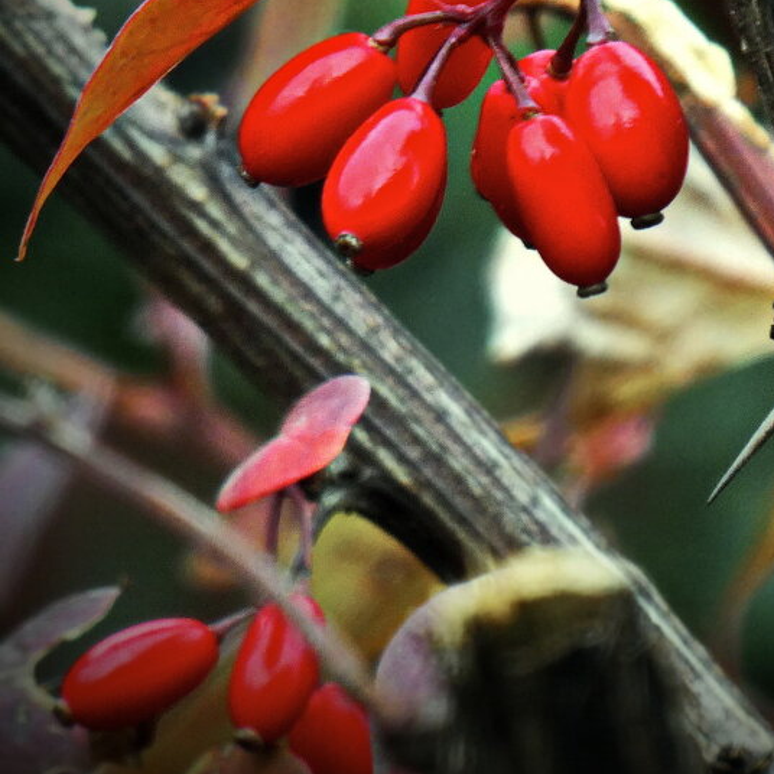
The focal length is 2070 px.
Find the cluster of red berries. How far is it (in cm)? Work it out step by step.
Pixel: (519, 143)
Edge pixels: (250, 104), (688, 148)
Size in pixels = √((688 - 250)² + (148 - 104)²) = 440 px
Physical size ≈ 2.5 cm
Distance from the camera = focal length × physical size / size in pixels = 2070 × 2.5 / 440 = 11.8 cm
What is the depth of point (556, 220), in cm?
11.4
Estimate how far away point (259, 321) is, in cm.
14.0
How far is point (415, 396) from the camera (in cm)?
13.9
